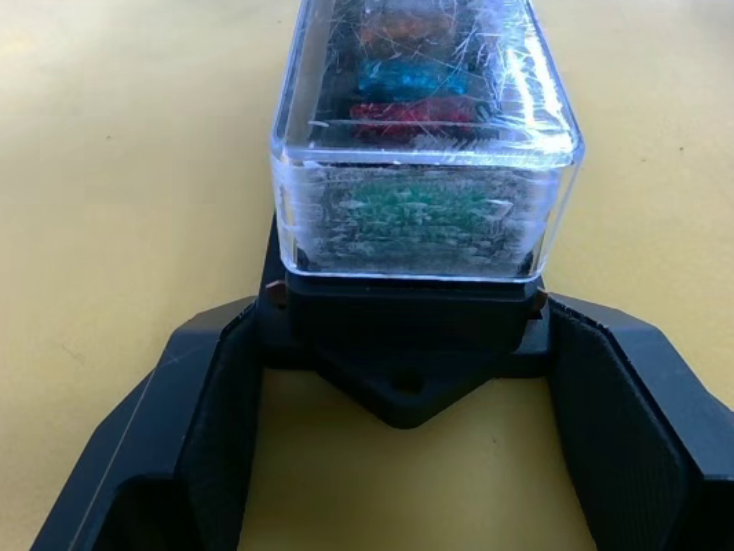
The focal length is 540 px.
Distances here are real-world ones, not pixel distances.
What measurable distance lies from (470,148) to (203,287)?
66mm

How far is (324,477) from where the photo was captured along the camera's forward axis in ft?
0.285

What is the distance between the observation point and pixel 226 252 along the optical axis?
115mm

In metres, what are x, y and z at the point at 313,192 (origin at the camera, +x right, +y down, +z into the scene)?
(-0.007, -0.011, 0.069)

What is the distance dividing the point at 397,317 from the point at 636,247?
0.226 ft

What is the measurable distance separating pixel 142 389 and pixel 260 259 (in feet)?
0.169

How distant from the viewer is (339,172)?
6.7 centimetres

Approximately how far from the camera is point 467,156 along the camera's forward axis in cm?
6.5

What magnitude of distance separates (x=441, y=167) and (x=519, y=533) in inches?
2.20

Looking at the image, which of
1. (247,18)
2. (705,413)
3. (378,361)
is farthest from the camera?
(247,18)

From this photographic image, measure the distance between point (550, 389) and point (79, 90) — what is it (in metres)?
0.162

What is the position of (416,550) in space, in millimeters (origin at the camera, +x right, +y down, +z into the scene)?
(7, 40, 80)

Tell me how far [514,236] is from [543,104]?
0.061ft

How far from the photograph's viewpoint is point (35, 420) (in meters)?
0.090

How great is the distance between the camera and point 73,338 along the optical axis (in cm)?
10.1

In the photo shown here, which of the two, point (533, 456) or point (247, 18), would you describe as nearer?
point (533, 456)

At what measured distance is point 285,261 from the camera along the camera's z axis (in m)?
0.077

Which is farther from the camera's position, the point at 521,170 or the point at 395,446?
the point at 395,446

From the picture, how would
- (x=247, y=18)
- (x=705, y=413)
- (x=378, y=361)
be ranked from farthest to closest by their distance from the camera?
(x=247, y=18), (x=378, y=361), (x=705, y=413)

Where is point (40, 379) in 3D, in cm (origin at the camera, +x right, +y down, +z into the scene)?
(-5.9, 1.9, 9.5)

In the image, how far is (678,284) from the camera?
0.371ft

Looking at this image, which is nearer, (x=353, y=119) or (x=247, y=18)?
(x=353, y=119)

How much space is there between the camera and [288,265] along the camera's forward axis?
0.252ft
